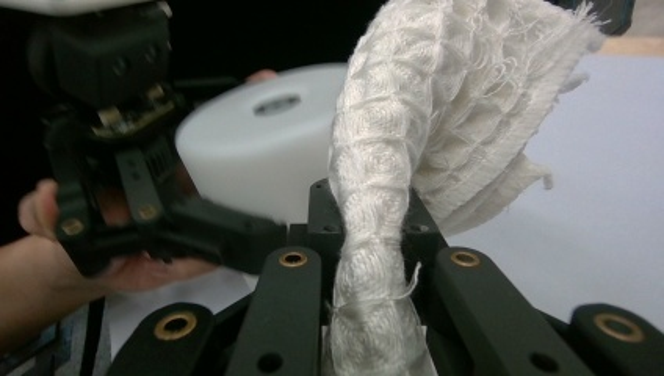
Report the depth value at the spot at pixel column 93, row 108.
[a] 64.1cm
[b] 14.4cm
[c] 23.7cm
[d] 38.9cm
b
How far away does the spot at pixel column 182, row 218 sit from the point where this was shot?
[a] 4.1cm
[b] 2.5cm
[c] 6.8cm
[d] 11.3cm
d
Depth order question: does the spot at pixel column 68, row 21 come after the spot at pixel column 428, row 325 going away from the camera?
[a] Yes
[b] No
a
